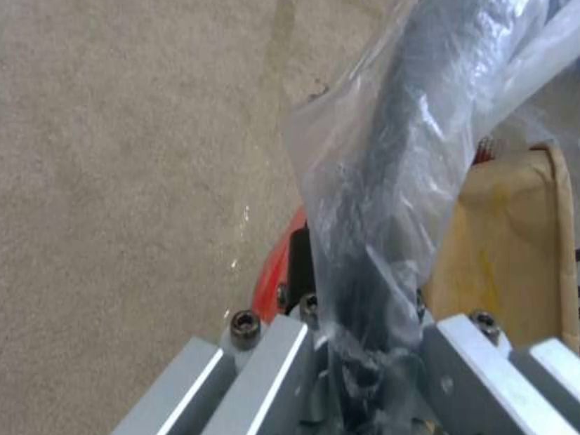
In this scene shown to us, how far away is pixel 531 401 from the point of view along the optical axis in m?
0.06

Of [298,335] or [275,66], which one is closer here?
[298,335]

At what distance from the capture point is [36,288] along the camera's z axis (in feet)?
1.20

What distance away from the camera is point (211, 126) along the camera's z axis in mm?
537

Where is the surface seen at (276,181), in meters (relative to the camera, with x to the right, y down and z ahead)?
(-0.020, -0.042, 0.539)

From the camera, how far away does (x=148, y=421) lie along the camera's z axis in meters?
0.07

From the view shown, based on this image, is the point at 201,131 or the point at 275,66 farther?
the point at 275,66

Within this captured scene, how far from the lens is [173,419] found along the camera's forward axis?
6.7 centimetres

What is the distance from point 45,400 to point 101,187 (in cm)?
18.8

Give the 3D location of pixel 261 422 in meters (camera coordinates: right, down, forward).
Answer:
(-0.005, 0.029, 0.065)

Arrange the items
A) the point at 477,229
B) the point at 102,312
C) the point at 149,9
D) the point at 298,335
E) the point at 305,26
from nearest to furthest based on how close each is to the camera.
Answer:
the point at 298,335 → the point at 477,229 → the point at 102,312 → the point at 149,9 → the point at 305,26

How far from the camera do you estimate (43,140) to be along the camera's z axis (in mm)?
433

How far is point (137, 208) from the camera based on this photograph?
44.0cm

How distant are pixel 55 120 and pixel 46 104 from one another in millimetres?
23

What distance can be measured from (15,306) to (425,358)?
16.03 inches

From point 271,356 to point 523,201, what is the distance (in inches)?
4.87

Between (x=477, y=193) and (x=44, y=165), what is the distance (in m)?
0.47

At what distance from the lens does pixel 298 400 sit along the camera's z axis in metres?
0.08

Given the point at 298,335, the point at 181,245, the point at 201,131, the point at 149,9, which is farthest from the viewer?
the point at 149,9

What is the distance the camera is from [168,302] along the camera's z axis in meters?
0.41

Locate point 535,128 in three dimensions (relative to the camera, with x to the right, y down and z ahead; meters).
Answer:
(0.114, -0.031, 0.153)

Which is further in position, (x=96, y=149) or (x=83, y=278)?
(x=96, y=149)

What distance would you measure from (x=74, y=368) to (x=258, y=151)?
32.4 centimetres
